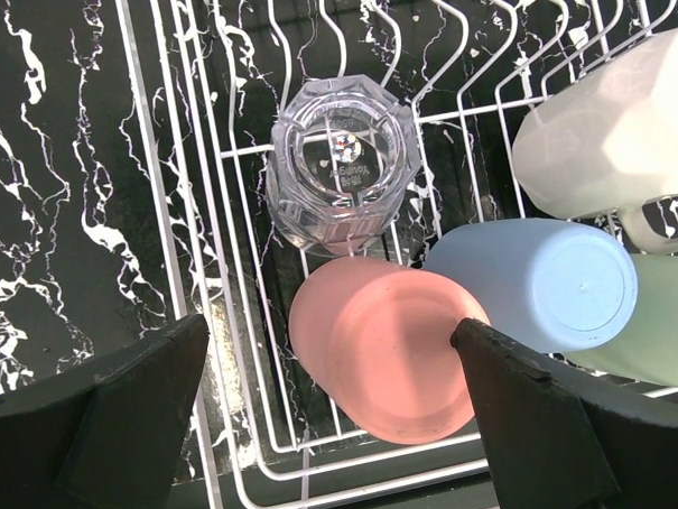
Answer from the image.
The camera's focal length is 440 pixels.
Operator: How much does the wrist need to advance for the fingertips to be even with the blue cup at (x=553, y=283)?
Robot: 1.3 in.
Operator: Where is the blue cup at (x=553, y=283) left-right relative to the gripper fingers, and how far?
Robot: 3.6 in to the right.
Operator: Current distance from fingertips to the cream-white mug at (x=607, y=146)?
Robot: 6.4 in.
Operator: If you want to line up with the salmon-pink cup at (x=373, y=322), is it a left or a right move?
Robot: Right.
